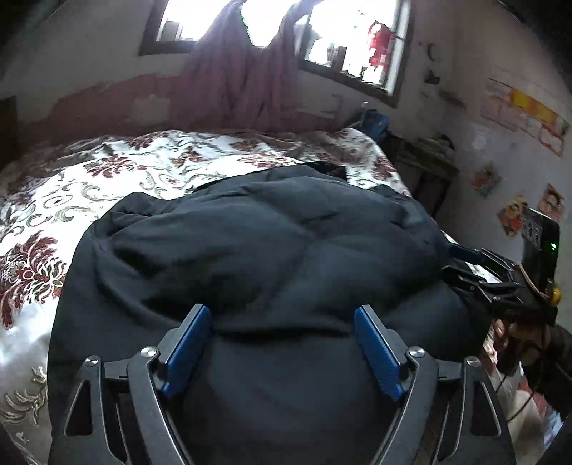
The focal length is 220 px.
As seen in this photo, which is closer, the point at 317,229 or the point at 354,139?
the point at 317,229

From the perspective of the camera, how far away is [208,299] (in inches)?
4.93

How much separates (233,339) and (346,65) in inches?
68.33

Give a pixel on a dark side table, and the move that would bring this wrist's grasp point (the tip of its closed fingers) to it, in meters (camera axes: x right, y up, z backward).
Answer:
(425, 168), offset (1.149, 0.674, -1.270)

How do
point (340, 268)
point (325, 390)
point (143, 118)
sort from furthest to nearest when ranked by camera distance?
point (143, 118)
point (340, 268)
point (325, 390)

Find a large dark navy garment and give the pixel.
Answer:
(268,232)

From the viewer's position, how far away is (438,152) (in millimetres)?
1468

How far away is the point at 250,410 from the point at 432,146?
2.239 meters

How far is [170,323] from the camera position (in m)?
0.111

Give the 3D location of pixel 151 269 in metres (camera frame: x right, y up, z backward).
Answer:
(-0.087, -0.014, -0.129)

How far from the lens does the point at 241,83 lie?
90.6cm

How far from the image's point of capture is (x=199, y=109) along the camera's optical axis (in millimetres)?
925

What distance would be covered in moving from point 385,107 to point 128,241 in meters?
1.874

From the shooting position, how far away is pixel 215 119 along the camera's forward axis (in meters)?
0.986

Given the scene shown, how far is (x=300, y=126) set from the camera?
3.995 feet

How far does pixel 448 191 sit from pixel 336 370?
8.124 ft

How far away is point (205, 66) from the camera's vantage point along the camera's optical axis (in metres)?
0.780

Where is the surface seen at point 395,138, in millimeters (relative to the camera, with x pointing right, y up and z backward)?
(714, 686, -1124)

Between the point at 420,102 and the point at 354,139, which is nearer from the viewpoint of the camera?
the point at 354,139
